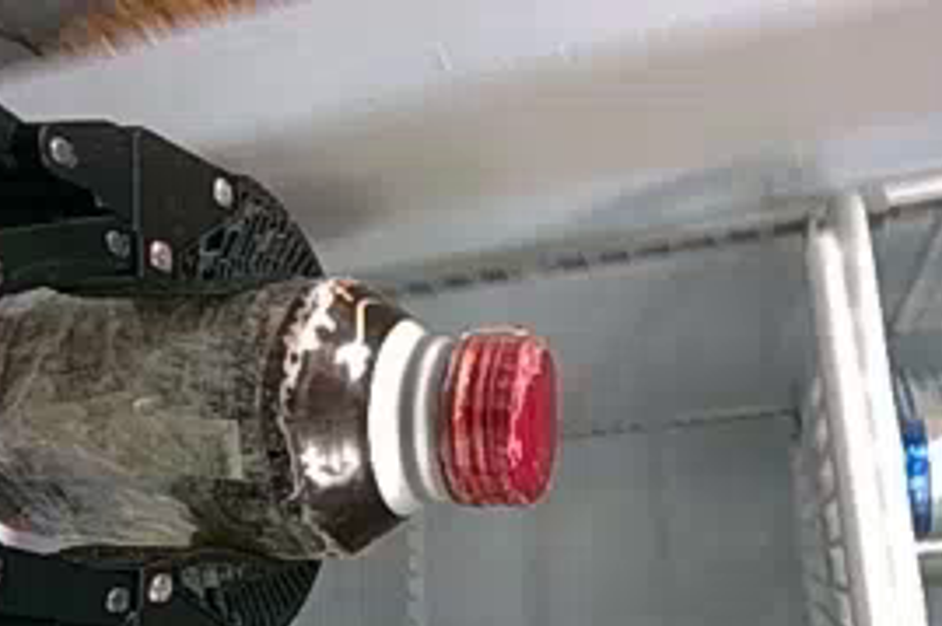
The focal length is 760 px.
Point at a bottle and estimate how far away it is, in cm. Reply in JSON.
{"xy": [253, 421], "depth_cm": 13.3}
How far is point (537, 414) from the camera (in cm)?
14.4
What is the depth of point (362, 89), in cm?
18.4
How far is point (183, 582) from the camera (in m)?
0.130
